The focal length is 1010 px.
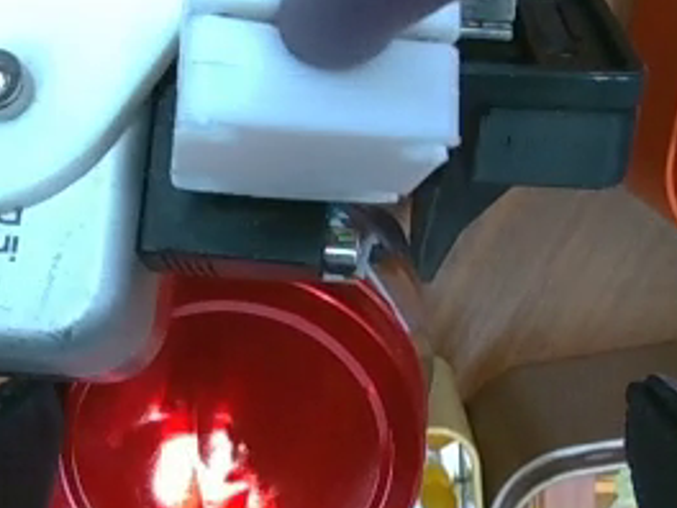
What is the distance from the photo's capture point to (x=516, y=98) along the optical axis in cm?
13.2

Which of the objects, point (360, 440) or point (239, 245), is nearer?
point (239, 245)

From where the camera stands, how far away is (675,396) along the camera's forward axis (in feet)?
0.451

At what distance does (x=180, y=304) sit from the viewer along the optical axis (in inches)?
6.01

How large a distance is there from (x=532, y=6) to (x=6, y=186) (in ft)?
0.322

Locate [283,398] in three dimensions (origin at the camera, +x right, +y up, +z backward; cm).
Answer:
(-0.9, -2.2, -15.6)

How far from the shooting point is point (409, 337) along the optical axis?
160mm

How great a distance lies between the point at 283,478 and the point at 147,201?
0.085 m

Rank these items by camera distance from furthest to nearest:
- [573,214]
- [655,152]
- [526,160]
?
[573,214] → [655,152] → [526,160]

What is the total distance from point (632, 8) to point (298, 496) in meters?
0.172

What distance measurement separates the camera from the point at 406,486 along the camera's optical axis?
15.9cm

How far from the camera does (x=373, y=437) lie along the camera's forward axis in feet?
0.515

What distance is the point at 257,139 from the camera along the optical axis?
0.069 meters

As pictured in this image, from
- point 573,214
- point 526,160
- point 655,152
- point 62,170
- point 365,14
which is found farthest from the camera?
point 573,214

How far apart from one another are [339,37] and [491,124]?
0.075 m

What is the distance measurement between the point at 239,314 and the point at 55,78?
77 millimetres

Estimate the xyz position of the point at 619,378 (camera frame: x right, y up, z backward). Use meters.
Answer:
(0.077, -0.034, -0.276)

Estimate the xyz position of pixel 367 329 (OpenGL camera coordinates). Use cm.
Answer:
(0.5, -1.2, -15.4)

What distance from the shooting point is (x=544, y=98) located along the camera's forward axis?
0.434ft

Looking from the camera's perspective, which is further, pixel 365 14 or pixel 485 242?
pixel 485 242

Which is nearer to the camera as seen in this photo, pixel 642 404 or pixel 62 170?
pixel 62 170

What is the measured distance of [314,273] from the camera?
0.087 m

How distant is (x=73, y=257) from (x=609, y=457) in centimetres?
19.0
